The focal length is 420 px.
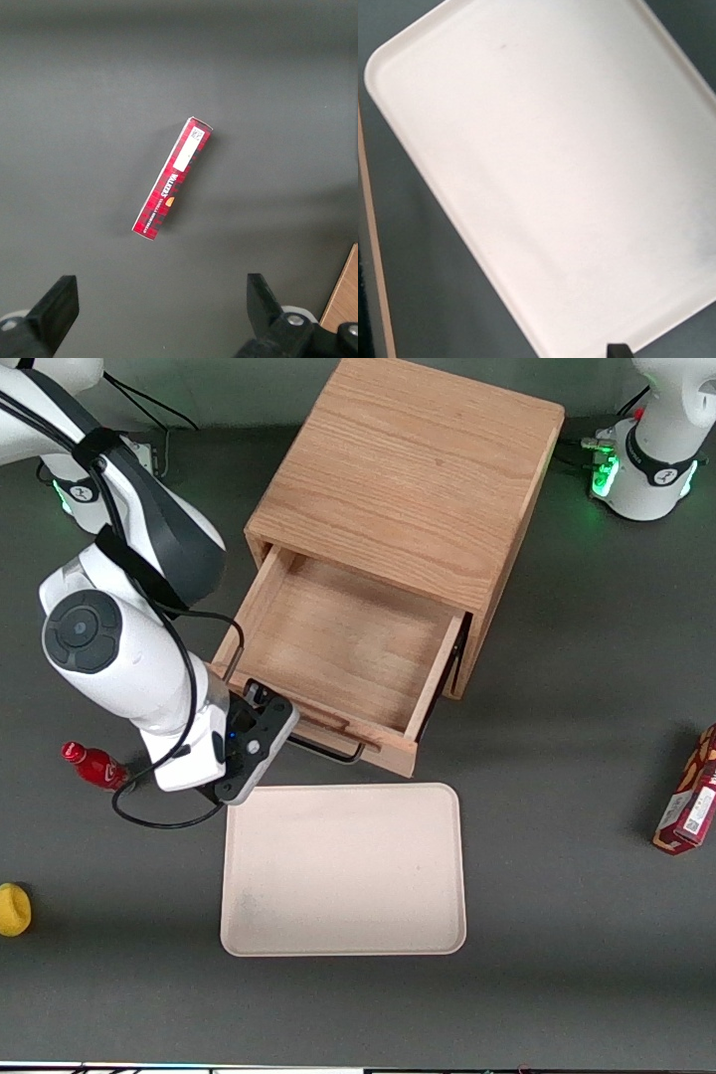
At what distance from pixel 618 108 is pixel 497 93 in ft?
0.391

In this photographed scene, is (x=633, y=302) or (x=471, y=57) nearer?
(x=633, y=302)

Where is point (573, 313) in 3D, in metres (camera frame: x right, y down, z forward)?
(0.035, 0.129, 0.399)

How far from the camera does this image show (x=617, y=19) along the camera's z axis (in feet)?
1.417

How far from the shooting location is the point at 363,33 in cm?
43.8

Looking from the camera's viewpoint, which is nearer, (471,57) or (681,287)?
(681,287)

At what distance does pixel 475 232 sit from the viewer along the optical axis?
41.0cm

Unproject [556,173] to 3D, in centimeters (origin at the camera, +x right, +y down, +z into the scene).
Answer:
(1.9, -0.5, 41.6)

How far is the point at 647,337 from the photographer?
39.6 centimetres

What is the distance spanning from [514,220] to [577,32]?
0.646 feet

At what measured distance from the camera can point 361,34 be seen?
438mm

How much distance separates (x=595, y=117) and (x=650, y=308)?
0.190m

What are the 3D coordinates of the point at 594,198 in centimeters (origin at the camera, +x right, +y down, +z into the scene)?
(5.4, 2.0, 41.2)

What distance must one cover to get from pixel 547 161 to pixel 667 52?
15.7cm

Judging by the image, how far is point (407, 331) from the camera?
15.86 inches

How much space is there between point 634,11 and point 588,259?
0.247m

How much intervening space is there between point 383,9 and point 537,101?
7.47 inches

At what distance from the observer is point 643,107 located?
42.2 cm

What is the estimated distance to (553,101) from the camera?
42.4 cm

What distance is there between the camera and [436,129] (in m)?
0.422
